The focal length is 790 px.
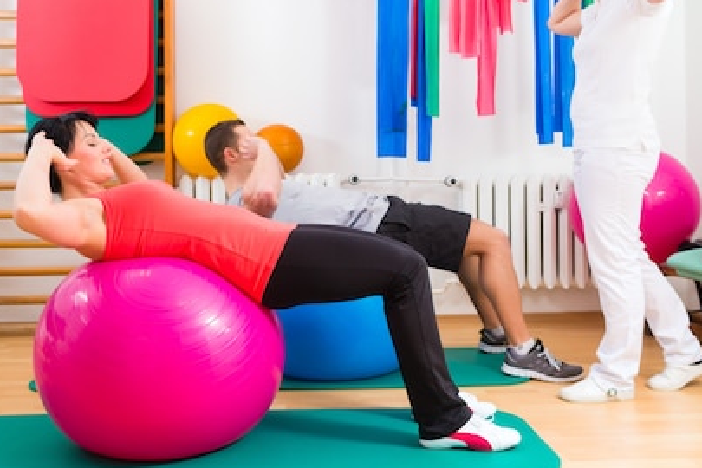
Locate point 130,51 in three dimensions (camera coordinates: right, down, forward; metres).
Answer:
(-0.95, -0.79, 3.38)

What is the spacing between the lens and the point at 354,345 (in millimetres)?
2464

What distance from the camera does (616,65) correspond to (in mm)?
2234

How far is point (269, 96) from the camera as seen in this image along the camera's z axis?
377 cm

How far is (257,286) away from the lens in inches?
70.0

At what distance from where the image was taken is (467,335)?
11.2 ft

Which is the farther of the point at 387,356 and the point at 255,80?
the point at 255,80

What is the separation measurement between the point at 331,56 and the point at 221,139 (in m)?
1.54

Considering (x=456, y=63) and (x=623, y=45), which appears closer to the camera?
(x=623, y=45)

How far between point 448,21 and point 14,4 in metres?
2.06

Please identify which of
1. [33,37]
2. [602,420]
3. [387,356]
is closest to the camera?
[602,420]

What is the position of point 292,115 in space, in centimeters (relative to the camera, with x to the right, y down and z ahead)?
(-28, -57, 379)

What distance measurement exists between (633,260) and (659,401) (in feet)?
1.34

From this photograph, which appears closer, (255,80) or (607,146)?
(607,146)

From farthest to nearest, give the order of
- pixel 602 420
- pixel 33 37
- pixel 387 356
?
1. pixel 33 37
2. pixel 387 356
3. pixel 602 420

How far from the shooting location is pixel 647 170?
2.28 meters

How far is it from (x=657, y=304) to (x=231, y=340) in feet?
4.61

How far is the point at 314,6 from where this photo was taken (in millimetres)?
3768

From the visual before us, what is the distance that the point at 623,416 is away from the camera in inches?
85.2

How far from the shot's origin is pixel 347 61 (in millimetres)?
3796

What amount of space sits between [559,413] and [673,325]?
0.55 meters

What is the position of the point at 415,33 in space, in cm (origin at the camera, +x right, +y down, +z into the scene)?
(28, -88, 343)

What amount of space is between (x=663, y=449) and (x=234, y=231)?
1116 millimetres
